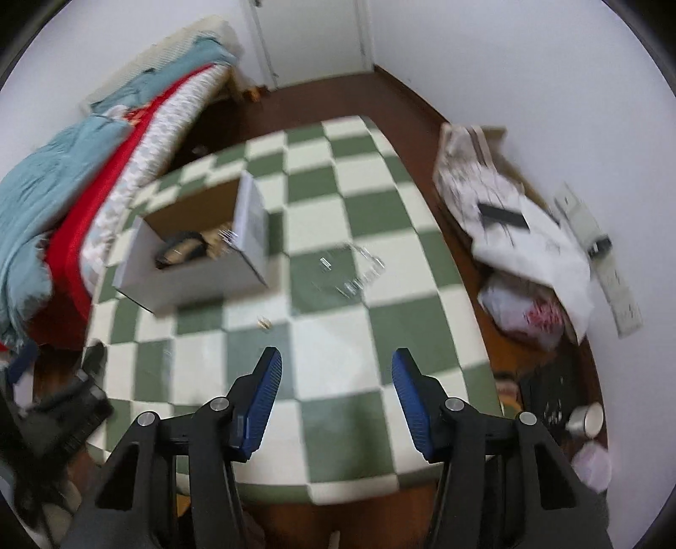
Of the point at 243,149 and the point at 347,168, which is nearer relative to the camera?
the point at 347,168

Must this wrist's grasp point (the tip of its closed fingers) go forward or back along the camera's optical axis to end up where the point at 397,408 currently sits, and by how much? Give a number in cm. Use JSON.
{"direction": "forward", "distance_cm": 6.5}

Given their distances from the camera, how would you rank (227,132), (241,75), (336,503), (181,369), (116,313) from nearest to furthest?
(336,503)
(181,369)
(116,313)
(227,132)
(241,75)

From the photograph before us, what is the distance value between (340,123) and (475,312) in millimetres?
568

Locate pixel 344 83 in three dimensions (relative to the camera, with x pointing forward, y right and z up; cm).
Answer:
(153.0, 6.2, 153.4)

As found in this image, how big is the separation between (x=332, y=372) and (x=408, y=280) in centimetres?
11.3

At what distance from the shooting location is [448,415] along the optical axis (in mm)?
65

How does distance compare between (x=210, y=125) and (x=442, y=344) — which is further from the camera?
(x=210, y=125)

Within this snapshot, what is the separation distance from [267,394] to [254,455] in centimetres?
15.3

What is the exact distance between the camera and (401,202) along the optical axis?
297 mm

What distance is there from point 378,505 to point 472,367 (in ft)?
1.65

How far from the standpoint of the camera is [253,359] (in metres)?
0.23

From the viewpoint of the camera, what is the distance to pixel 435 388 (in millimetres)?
80

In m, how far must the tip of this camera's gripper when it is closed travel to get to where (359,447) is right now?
0.11

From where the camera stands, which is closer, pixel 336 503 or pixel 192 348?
pixel 336 503

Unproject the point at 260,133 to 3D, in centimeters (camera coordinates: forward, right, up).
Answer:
(126.7, -43.3, 88.0)

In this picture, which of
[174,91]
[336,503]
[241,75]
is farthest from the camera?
[241,75]

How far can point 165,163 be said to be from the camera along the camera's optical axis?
61.5cm

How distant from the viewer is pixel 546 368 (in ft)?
1.69

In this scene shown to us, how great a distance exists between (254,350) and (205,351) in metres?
0.06

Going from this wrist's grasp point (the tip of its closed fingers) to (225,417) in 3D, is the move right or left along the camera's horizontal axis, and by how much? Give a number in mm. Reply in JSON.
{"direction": "left", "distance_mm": 35}

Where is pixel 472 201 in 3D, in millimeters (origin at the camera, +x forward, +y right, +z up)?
(571, 344, 216)

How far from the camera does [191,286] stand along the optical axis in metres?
0.24

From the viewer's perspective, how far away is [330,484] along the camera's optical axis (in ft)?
0.56

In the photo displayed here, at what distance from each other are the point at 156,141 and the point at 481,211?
96.7cm

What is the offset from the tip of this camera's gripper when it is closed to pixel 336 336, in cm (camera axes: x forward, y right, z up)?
(10.3, -0.1, -0.8)

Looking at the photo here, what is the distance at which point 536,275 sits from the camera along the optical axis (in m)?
0.41
